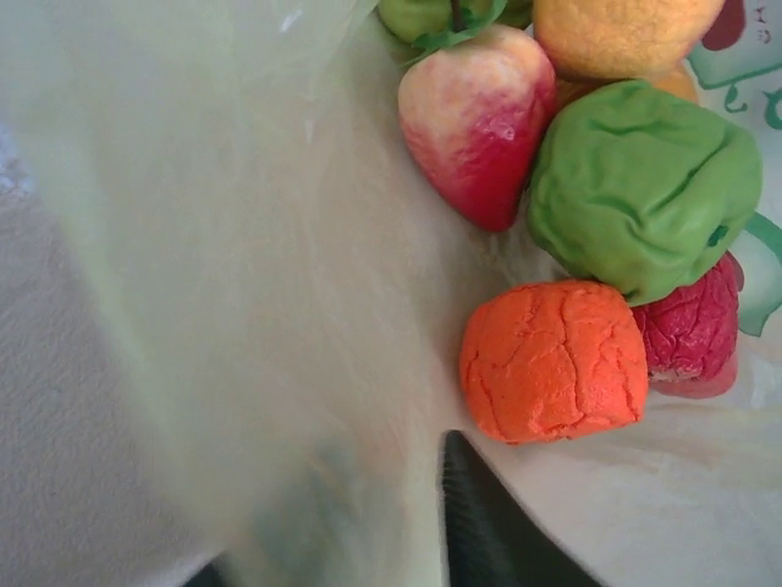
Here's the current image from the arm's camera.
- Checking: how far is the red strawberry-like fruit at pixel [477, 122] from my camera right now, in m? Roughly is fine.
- 0.15 metres
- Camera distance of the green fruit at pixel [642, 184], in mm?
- 139 millimetres
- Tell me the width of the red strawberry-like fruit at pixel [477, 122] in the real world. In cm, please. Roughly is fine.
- 5 centimetres
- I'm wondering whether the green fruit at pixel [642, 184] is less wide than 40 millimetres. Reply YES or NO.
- NO
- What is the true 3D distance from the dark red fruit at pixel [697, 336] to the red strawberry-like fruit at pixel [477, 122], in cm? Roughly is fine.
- 12 centimetres
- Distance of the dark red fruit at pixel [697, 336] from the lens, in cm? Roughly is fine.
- 18 centimetres
